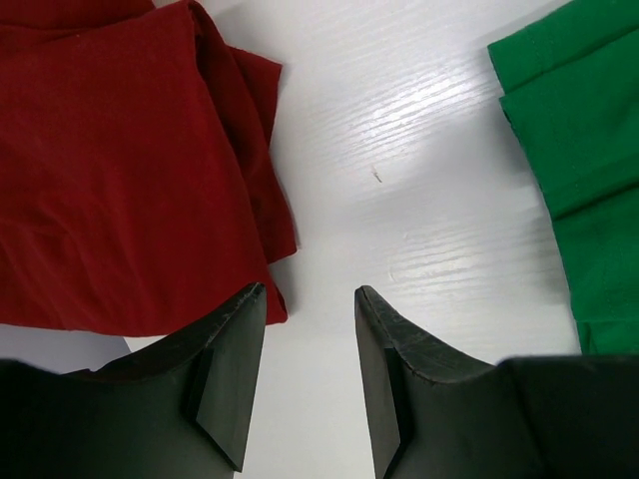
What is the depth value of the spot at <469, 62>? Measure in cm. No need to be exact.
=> 18 centimetres
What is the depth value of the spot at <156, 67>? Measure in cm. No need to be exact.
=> 17 centimetres
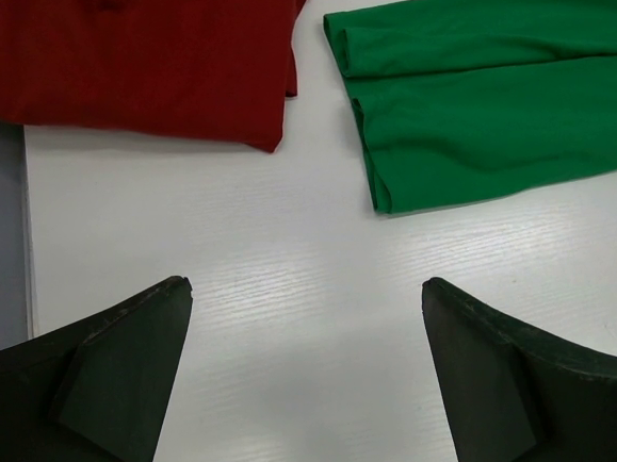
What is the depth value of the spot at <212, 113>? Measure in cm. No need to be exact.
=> 30 centimetres
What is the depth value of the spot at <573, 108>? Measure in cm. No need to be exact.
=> 35 centimetres
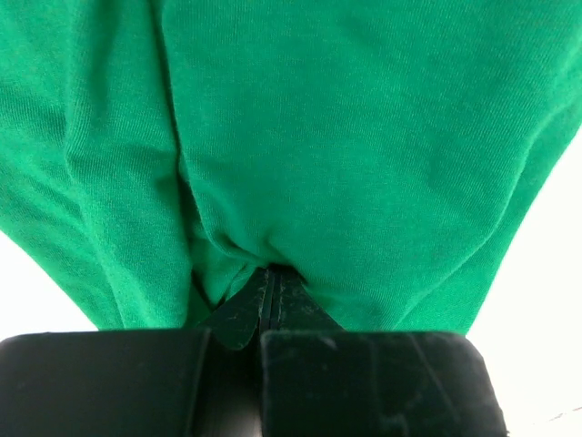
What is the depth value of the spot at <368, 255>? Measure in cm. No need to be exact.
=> 13 centimetres
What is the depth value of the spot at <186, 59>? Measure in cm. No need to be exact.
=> 10 centimetres
